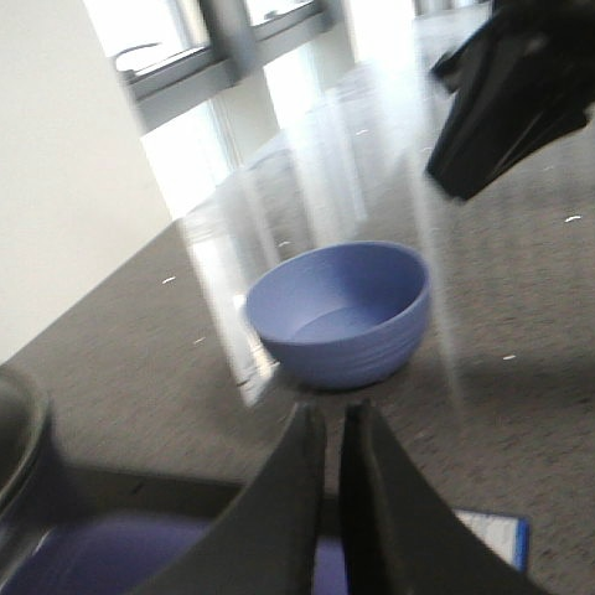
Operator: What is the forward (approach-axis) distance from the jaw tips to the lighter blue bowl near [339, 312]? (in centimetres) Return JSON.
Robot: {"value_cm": 37.2}
